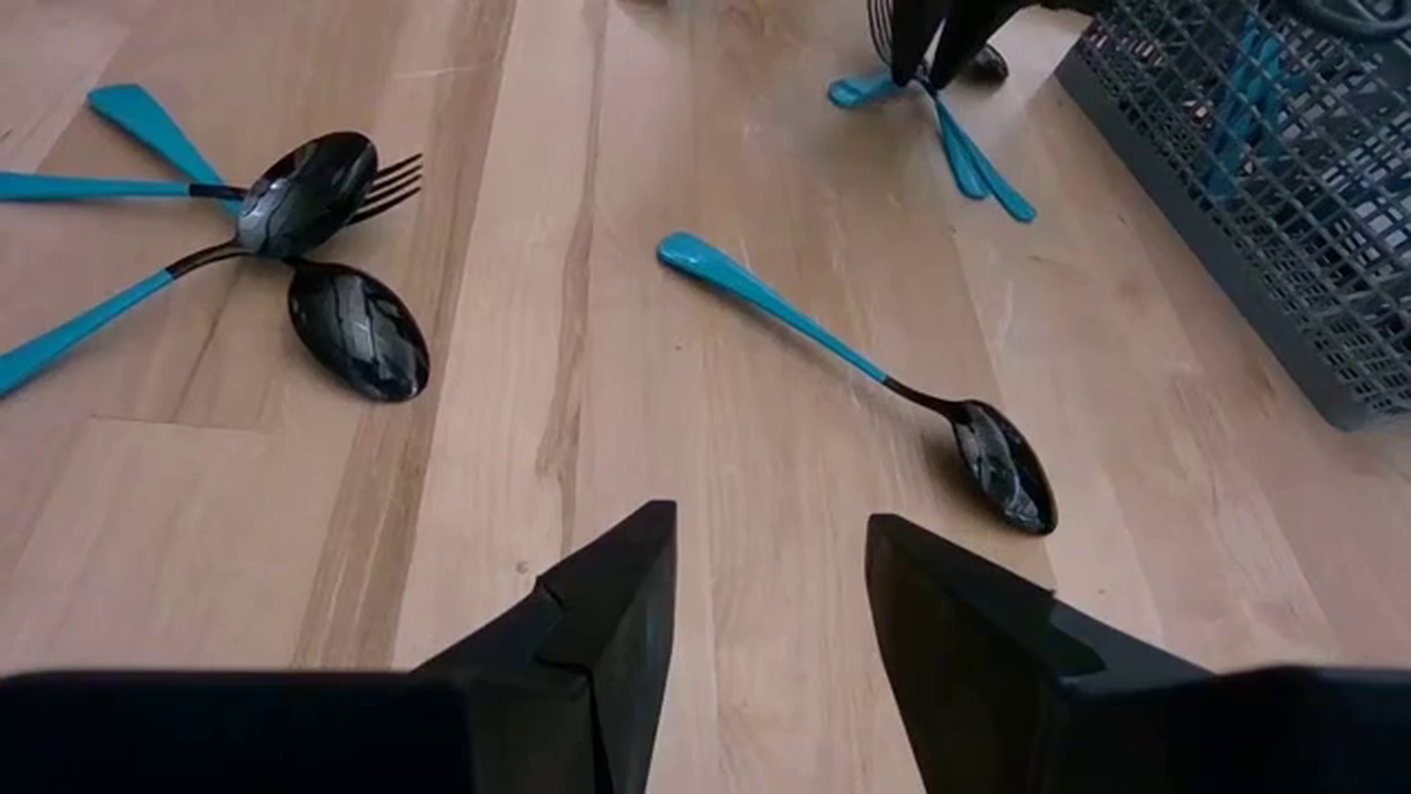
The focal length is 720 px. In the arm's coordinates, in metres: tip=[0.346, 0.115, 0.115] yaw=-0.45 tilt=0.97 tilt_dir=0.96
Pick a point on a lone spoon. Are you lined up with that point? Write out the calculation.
Lone spoon: pixel (885, 380)
Going straight down, the gripper lands at: (648, 693)
Offset right in the picture: about 0.091 m
Offset up in the picture: about 0.123 m
Picture right, in the arm's axes = (cos(yaw), sin(yaw)) = (cos(-0.45), sin(-0.45)) = (0.900, -0.435)
Picture up, in the arm's axes = (-sin(yaw), cos(yaw)) = (0.435, 0.900)
Move = offset right * picture right + offset up * picture up = 0.091 * (0.900, -0.435) + 0.123 * (0.435, 0.900) = (0.135, 0.071) m
Goal = tip + move = (0.346, 0.115) + (0.135, 0.071) = (0.481, 0.186) m
Length of the move = sqrt(0.135^2 + 0.071^2) = 0.153 m
Lined up (within 0.02 m)? 0.153 >= 0.02, so no
